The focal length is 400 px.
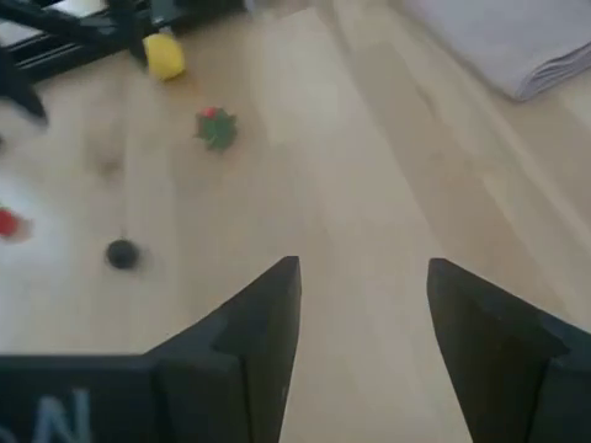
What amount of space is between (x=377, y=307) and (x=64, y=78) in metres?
0.485

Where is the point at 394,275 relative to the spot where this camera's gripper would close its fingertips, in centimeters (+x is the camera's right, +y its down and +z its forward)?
(4.9, 1.8, 16.0)

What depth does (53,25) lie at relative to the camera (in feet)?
1.588

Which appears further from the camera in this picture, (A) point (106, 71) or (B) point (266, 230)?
(A) point (106, 71)

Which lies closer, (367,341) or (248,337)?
(248,337)

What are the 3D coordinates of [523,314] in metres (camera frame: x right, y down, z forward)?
(0.042, 0.017, 0.071)

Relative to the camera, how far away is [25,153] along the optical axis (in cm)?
45.1

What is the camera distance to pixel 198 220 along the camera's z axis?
13.29 inches

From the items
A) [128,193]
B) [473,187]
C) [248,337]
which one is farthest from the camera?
[128,193]

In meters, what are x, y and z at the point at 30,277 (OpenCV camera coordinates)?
(-0.224, 0.048, 0.354)

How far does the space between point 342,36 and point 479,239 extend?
267 millimetres

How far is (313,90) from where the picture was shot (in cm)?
38.4

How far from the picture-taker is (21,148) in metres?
0.459

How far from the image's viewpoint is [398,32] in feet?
1.301

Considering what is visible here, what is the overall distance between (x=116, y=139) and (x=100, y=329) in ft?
0.669

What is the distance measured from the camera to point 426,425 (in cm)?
21.8

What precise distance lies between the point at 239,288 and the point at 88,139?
26.3cm

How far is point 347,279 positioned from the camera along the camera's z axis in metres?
0.276

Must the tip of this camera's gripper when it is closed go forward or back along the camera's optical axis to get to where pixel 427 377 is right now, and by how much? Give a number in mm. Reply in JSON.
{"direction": "forward", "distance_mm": 122}

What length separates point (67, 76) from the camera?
0.514m

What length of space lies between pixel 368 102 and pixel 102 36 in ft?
1.156

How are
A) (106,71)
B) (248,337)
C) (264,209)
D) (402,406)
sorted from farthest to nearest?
(106,71)
(264,209)
(402,406)
(248,337)

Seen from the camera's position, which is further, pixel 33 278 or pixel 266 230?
pixel 33 278

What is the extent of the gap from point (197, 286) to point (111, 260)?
0.075 metres

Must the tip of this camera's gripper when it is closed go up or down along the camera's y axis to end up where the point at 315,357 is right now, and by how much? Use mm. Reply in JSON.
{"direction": "down", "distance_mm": 68}

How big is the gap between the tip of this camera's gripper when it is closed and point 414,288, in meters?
0.165

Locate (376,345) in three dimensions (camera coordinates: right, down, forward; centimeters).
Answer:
(5.1, 7.8, 24.8)
